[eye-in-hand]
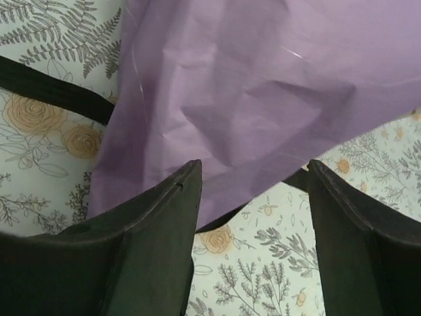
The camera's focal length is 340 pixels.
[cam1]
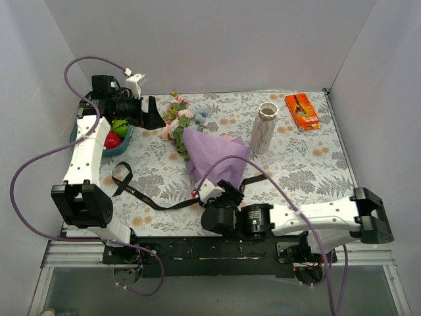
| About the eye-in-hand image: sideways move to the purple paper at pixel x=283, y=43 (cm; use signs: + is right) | 1.5 |
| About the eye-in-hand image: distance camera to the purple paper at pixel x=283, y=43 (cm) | 17.7 |
